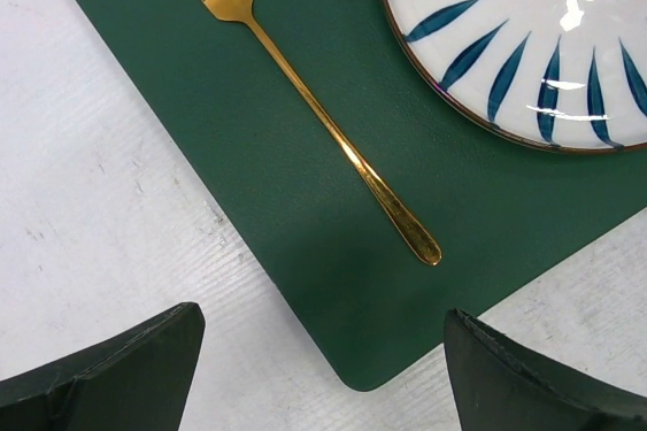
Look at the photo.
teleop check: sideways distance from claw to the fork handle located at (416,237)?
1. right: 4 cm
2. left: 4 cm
1

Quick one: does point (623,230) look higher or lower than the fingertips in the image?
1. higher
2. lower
1

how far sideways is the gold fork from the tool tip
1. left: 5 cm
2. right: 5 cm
1

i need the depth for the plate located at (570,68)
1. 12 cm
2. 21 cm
2

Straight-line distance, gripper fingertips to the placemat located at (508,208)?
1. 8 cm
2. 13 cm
2

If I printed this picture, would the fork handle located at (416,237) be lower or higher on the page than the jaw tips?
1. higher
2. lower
1

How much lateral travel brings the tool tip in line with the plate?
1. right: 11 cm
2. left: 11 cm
1

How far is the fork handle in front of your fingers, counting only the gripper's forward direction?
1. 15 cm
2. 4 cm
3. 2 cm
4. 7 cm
4

